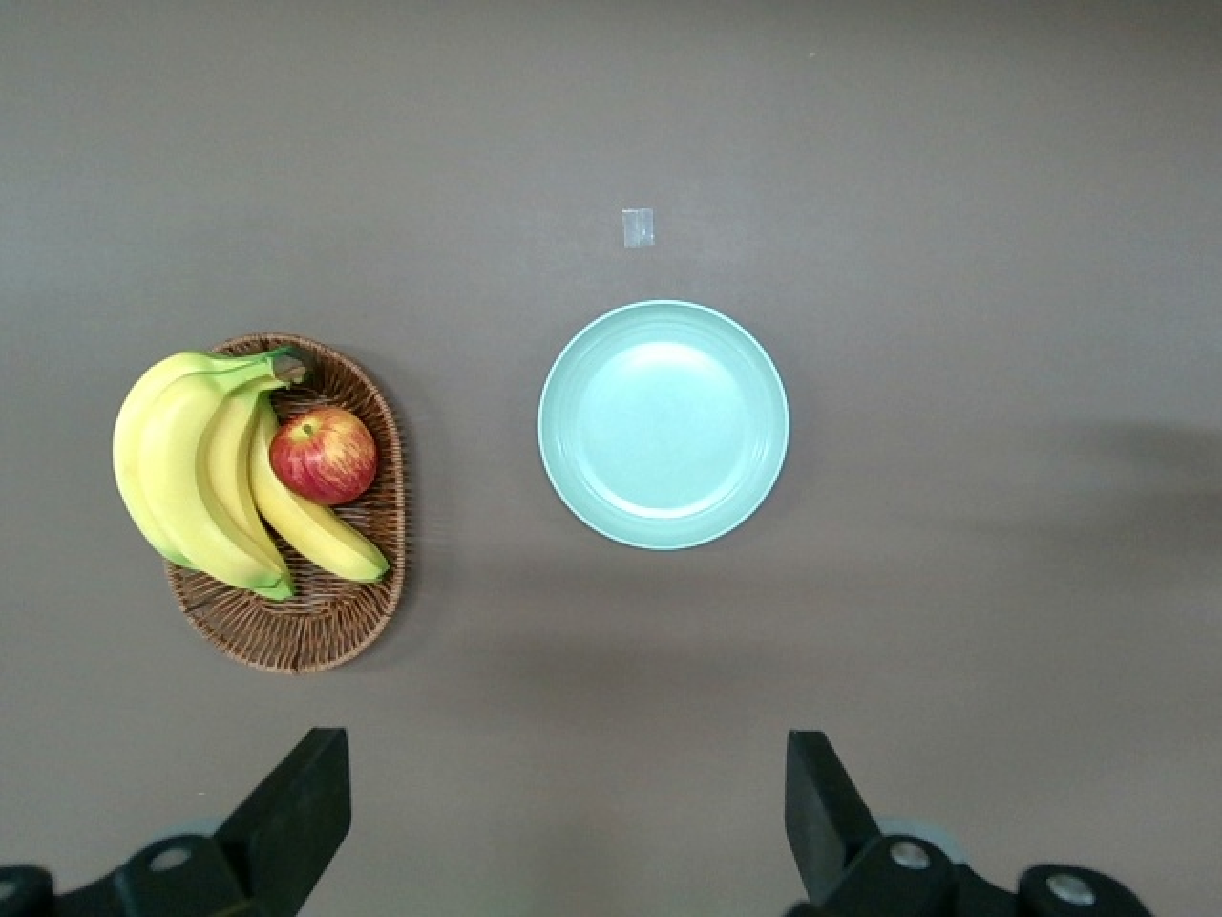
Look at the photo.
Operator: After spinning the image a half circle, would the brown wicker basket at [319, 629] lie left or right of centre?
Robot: right
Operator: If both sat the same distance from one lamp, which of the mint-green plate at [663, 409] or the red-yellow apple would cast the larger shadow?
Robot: the mint-green plate
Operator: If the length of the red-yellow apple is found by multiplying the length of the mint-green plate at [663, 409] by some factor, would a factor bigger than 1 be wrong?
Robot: yes
